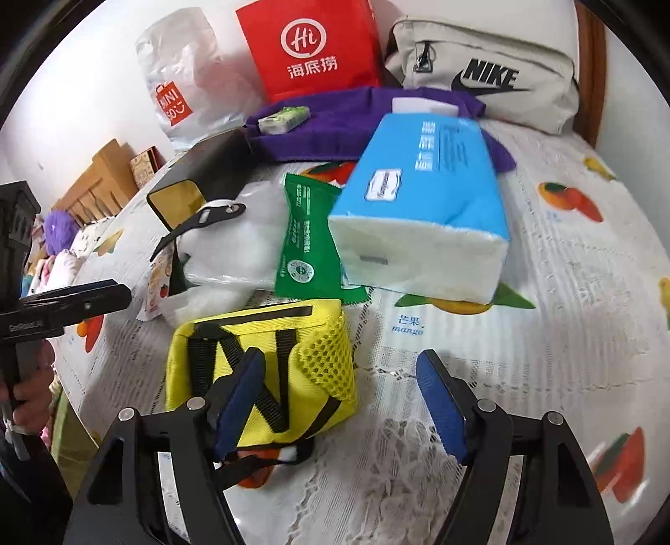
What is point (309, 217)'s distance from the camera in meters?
0.182

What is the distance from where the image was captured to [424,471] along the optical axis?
0.299 feet

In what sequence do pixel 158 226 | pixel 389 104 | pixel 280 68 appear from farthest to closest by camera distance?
pixel 280 68
pixel 389 104
pixel 158 226

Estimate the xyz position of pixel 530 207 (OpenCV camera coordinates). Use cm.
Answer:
(16.5, -6.7, 17.2)

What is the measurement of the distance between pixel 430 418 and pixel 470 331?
0.171 feet

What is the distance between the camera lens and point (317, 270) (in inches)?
6.24

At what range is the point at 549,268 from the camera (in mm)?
137

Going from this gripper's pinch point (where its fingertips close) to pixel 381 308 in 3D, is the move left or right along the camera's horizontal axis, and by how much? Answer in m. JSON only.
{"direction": "right", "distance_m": 0.023}

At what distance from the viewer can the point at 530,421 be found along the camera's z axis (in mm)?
61

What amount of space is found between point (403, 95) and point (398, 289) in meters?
0.343

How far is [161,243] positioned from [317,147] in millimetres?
185

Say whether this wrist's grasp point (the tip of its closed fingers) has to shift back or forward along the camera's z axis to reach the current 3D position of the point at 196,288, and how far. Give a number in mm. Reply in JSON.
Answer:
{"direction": "forward", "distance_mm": 19}

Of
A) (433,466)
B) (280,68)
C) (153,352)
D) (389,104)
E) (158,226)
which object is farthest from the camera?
(280,68)

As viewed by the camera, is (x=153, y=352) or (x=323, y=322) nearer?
(x=323, y=322)

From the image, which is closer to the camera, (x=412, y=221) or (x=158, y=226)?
(x=412, y=221)

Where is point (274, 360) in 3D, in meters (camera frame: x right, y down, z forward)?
(-0.031, 0.036, 0.116)

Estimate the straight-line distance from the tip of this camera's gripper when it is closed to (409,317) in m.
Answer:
0.043

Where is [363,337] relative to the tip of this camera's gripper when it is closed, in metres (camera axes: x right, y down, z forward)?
(0.012, -0.008, 0.009)

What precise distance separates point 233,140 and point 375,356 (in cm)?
26.2

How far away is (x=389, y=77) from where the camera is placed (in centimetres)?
37.1

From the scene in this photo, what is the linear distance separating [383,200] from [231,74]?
19.84 inches

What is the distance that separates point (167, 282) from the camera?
16.8 cm

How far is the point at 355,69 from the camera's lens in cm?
33.7

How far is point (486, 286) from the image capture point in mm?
121

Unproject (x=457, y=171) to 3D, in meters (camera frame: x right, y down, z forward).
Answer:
(0.063, -0.061, 0.119)

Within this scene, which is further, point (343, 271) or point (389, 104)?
point (389, 104)

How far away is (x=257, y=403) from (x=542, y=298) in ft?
0.571
